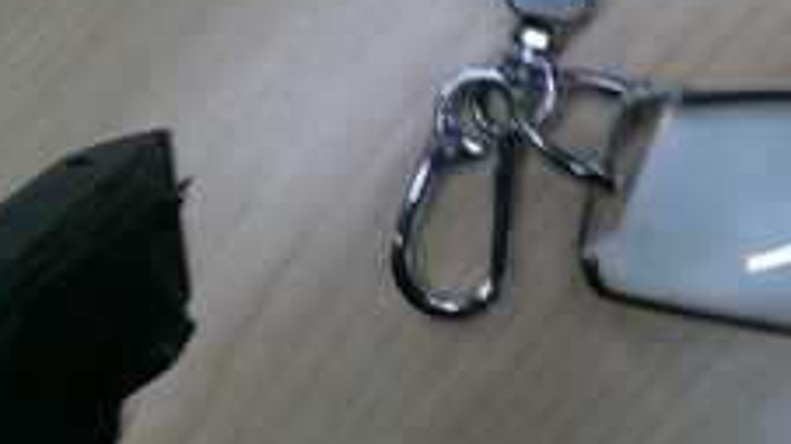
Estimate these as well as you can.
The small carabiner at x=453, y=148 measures 19 millimetres across.
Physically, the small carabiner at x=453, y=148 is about 45 millimetres in length.
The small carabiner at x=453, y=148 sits 136 millimetres from the camera.
